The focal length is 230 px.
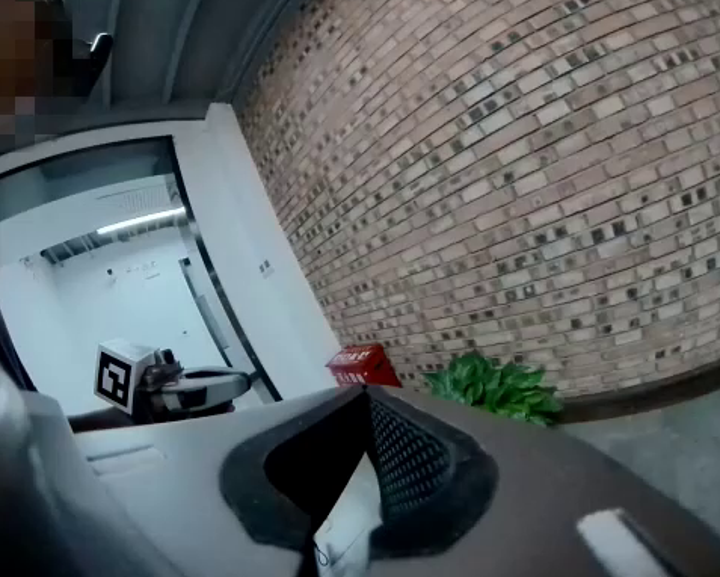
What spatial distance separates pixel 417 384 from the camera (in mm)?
1314

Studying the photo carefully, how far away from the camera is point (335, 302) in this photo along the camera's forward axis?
149.2 cm

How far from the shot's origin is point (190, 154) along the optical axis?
4.487ft

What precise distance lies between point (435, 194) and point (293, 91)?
41.95 inches

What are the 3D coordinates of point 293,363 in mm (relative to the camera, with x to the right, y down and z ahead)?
(-474, 536, 1574)

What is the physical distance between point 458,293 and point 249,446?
3.271ft

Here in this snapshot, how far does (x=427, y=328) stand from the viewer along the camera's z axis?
1.110 meters

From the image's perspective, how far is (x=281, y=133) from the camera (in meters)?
1.233

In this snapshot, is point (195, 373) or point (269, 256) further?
point (269, 256)

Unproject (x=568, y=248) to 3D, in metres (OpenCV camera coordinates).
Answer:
(0.714, -0.128, 0.607)

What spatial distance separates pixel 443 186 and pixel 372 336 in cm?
94.0

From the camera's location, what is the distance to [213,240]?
1390 mm

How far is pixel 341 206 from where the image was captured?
1161 millimetres

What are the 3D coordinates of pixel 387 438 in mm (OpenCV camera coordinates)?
(11, 64, 88)

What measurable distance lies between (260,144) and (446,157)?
4.411ft

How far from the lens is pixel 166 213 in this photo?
109.31 inches

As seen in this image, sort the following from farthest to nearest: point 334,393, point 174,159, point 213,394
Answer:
point 174,159 → point 213,394 → point 334,393

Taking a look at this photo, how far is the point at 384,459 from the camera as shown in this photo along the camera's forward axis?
0.293ft

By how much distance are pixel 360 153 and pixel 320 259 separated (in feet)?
2.240

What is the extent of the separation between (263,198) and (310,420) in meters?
1.763

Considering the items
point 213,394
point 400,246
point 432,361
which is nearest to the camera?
point 213,394

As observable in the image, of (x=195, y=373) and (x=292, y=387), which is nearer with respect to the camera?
(x=195, y=373)

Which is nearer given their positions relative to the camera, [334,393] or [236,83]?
[334,393]
